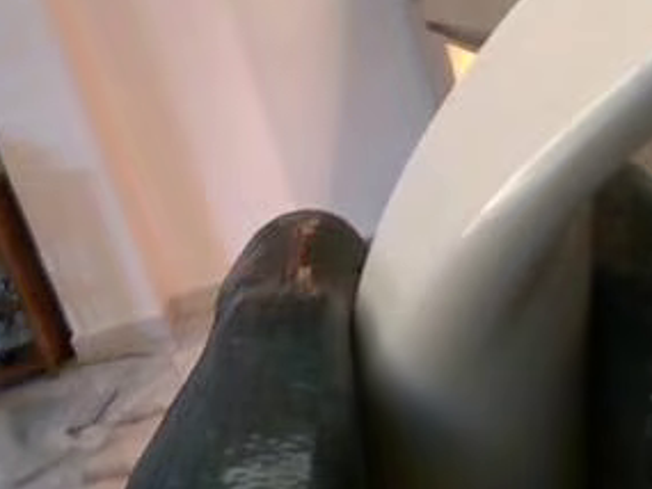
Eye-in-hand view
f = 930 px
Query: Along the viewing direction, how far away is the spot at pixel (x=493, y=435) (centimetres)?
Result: The spot at pixel (x=493, y=435) has a depth from the camera of 6.9 cm.
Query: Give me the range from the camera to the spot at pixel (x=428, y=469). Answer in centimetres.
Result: The spot at pixel (x=428, y=469) has a depth from the camera of 7.0 cm.
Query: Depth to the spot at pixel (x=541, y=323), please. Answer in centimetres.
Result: The spot at pixel (x=541, y=323) has a depth from the camera of 6.6 cm.
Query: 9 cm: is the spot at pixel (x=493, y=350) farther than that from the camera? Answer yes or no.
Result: no
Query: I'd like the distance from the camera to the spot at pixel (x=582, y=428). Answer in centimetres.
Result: In this image, the depth of the spot at pixel (x=582, y=428) is roughly 7.1 cm.
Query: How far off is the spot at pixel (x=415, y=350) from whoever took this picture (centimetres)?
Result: Looking through the camera, the spot at pixel (x=415, y=350) is about 6.7 cm away.
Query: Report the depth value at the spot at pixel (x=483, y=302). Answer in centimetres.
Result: Seen from the camera, the spot at pixel (x=483, y=302) lies at a depth of 6.4 cm.
